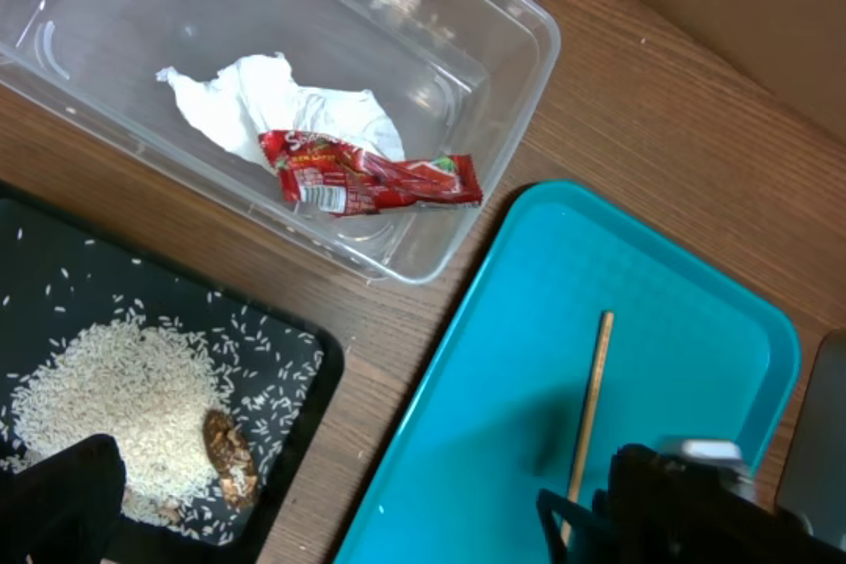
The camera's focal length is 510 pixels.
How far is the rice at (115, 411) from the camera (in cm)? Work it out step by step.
Actual span ≈ 12.0 cm
Edges: (25, 385), (200, 437)
Apparent span = √((200 − 25)² + (437 − 385)²) = 183 px
Distance = focal length × actual span / apparent span = 510 × 12.0 / 183 = 33.4 cm
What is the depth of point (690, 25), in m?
0.430
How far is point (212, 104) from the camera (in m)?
0.331
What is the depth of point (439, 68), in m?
0.389
